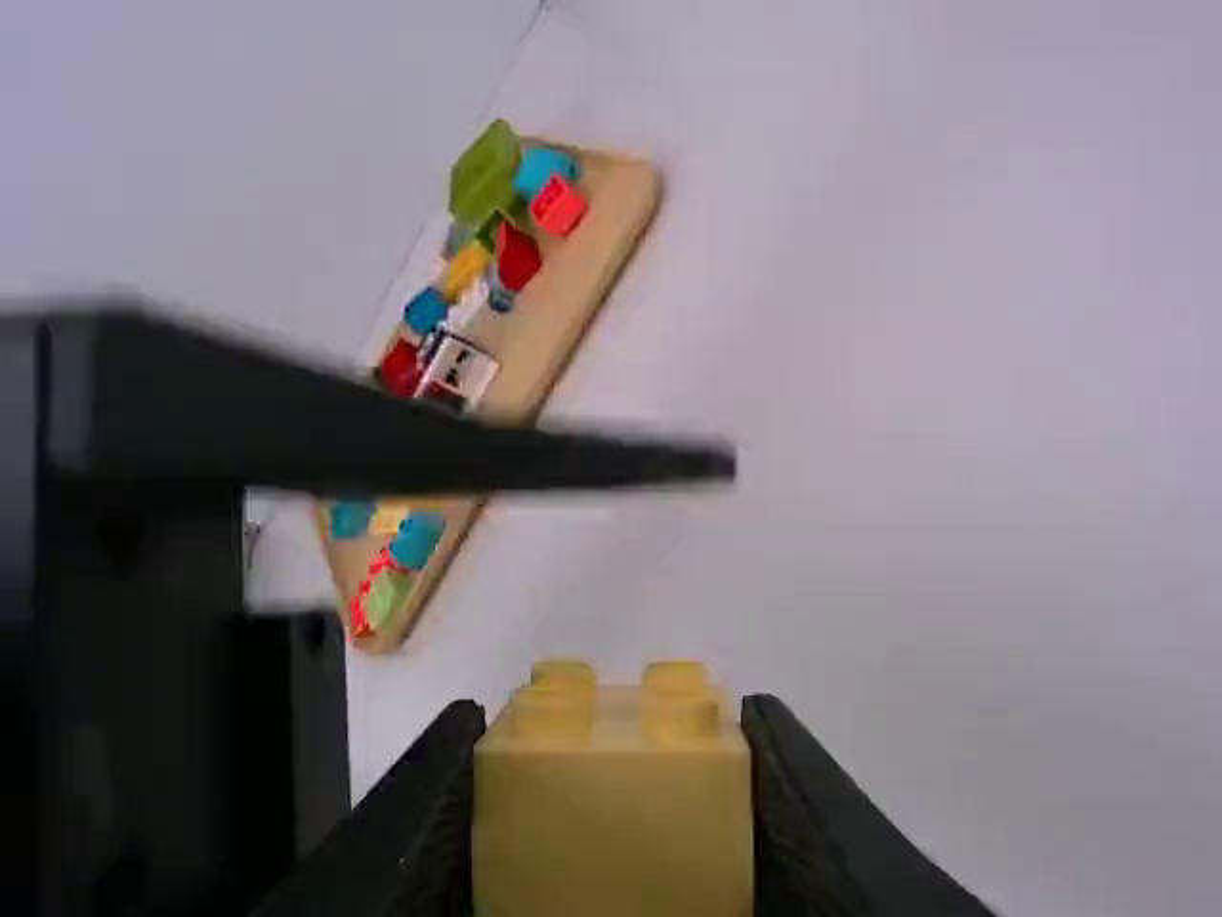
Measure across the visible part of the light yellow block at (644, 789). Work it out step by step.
Real size ≈ 3.0 cm
Edge pixels: (476, 789), (749, 789)
Size in the image = 749 − 476 = 273 px
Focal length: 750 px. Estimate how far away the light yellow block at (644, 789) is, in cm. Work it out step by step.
Distance = focal length × real size ÷ size in the image = 750 × 3.0 ÷ 273 = 8.2 cm
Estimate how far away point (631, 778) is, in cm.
8.1
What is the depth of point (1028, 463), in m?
0.246
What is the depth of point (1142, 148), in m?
0.254
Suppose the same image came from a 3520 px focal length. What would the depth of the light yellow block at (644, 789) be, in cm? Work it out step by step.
Distance = focal length × real size ÷ size in the image = 3520 × 3.0 ÷ 273 = 38.7 cm
